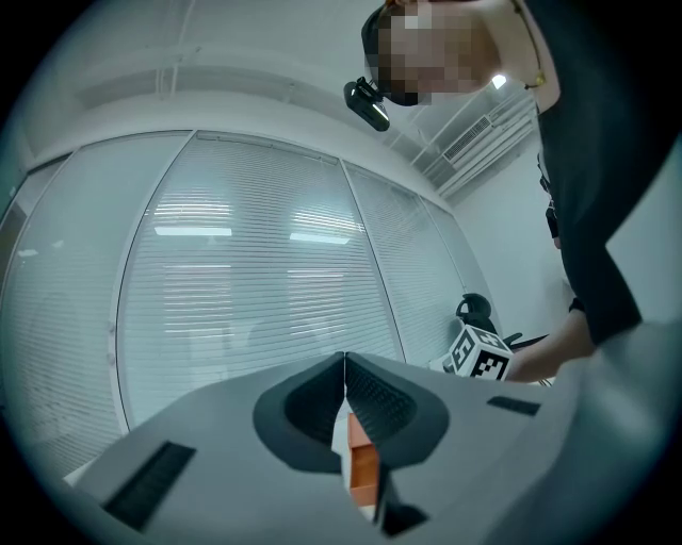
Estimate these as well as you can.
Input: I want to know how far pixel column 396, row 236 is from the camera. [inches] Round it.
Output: 42 inches
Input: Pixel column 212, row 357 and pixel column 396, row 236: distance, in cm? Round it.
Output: 116 centimetres
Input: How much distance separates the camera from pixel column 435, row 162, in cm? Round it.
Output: 214 centimetres
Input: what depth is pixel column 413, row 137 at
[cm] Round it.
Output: 184 centimetres
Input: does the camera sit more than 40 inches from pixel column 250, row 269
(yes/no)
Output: No
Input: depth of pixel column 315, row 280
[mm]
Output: 668 millimetres
